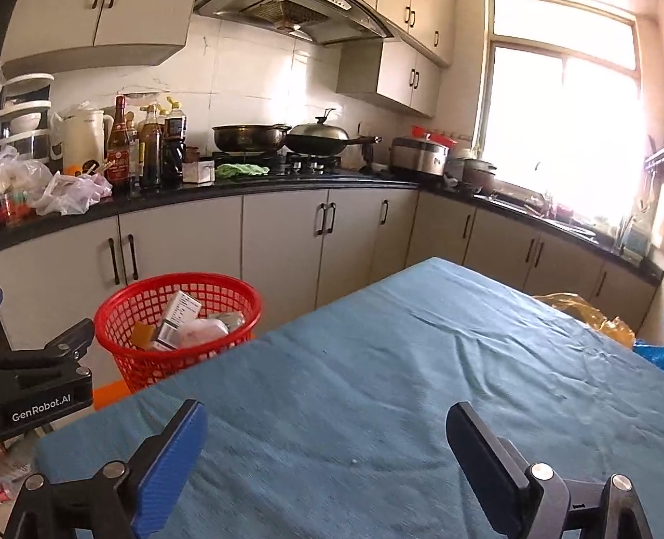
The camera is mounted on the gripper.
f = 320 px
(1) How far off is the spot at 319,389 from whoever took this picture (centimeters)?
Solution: roughly 25 centimeters
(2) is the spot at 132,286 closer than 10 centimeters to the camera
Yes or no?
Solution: no
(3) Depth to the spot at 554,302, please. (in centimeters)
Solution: roughly 91 centimeters
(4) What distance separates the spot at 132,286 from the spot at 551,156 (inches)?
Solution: roughly 90 inches
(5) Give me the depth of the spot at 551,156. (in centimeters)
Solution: roughly 165 centimeters
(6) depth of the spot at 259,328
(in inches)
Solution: roughly 47 inches
